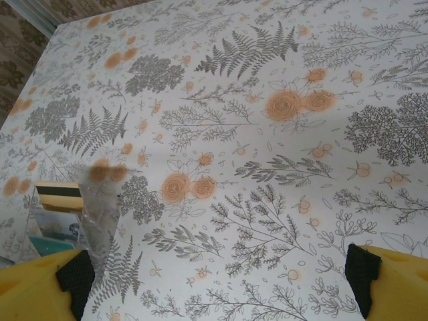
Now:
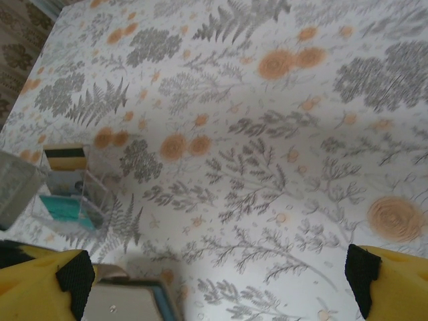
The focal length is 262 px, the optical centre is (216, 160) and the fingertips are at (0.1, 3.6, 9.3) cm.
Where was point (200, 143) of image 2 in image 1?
[204, 185]
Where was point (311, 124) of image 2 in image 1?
[323, 173]
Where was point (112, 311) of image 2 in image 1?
out of view
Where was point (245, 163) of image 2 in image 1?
[254, 211]
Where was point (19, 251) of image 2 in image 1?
out of view
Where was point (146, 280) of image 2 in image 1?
out of view
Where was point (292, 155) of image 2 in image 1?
[303, 206]
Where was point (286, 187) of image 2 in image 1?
[298, 241]
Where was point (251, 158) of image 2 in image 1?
[260, 206]
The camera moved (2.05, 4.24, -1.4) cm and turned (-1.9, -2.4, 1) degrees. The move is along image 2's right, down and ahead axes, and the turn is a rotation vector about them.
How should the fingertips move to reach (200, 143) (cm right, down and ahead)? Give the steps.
In image 1: (204, 185)
Lens distortion: small
Corrected for the turn = (204, 185) rotated by (1.9, 2.4, -1) degrees = (215, 176)
Parallax in y = 176 - 143 = 33 px
Pixels from centre = 176 - 160 = 16 px
Depth = (focal length * move down - pixels from centre * move ahead) / parallax = (262 * 4.24 - 16 * (-1.4)) / 33 = (1110.88 - (-22.4)) / 33 = 1133.28 / 33 = 34.3 cm
Right of the camera = (x - centre x) * depth / focal length = (200 - 216) * 34.3 / 262 = -2.1 cm
Down from the camera = (y - centre y) * depth / focal length = (143 - 160) * 34.3 / 262 = -2.2 cm
From the fingertips = (right, down, depth) - fingertips = (-2.1, -2.2, 34.3) - (0.1, 3.6, 9.3) = (-2.2, -5.8, 25.0) cm
Between the fingers? no
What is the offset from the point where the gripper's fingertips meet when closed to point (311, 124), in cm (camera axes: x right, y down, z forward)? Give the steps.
In image 1: (323, 173)
Lens distortion: small
Corrected for the turn = (323, 173) rotated by (1.9, 2.4, -1) degrees = (336, 162)
Parallax in y = 162 - 124 = 38 px
Pixels from centre = 162 - 160 = 2 px
Depth = (focal length * move down - pixels from centre * move ahead) / parallax = (262 * 4.24 - 2 * (-1.4)) / 38 = (1110.88 - (-2.8)) / 38 = 1113.68 / 38 = 29.3 cm
Right of the camera ~ 10.8 cm
Down from the camera ~ -4.0 cm
From the fingertips = (right, down, depth) - fingertips = (10.8, -4.0, 29.3) - (0.1, 3.6, 9.3) = (10.7, -7.6, 20.0) cm
Between the fingers? no
